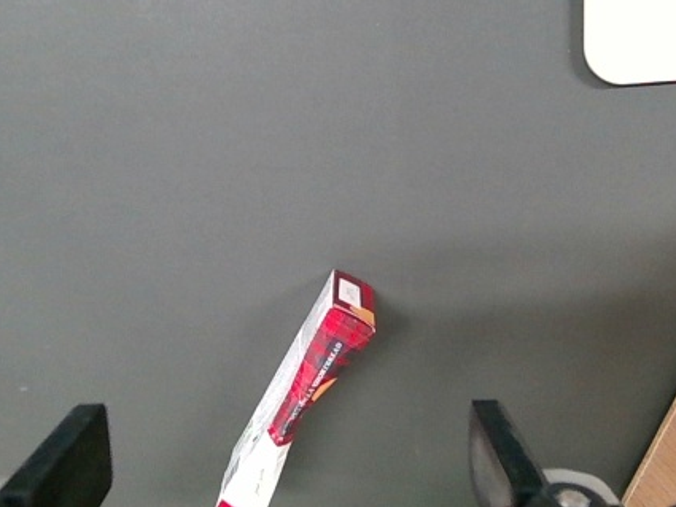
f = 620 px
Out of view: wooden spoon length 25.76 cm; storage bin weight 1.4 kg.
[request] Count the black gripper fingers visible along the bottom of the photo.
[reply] Two
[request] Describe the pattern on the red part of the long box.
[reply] It has a plaid pattern of dark lines crossing on red.
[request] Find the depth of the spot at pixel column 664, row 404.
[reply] Roughly 62.0 cm.
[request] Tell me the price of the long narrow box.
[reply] Can't tell from the photo
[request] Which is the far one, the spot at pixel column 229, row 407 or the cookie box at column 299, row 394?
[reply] The spot at pixel column 229, row 407.
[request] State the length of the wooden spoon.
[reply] 25.76 cm
